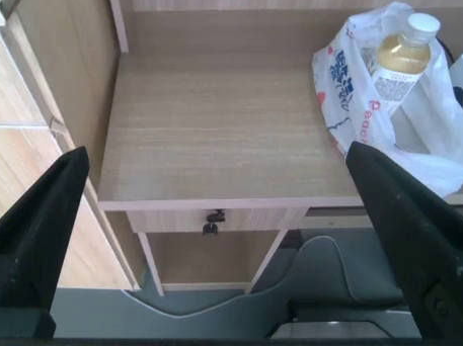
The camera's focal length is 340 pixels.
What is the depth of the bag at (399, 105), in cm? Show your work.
Actual span ≈ 20.3 cm
Edges: (334, 137), (450, 82)
Span in pixels = sqrt((450 - 334)^2 + (137 - 82)^2) = 128 px
Distance from the camera = focal length * actual span / span in pixels = 340 * 20.3 / 128 = 53.9 cm
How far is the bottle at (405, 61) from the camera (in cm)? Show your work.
Actual span ≈ 6.2 cm
Edges: (381, 45), (422, 72)
Span in pixels = sqrt((422 - 381)^2 + (72 - 45)^2) = 49 px
Distance from the camera = focal length * actual span / span in pixels = 340 * 6.2 / 49 = 43.0 cm
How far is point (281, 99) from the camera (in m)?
0.584
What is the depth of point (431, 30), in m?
0.404
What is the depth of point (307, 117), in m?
0.561
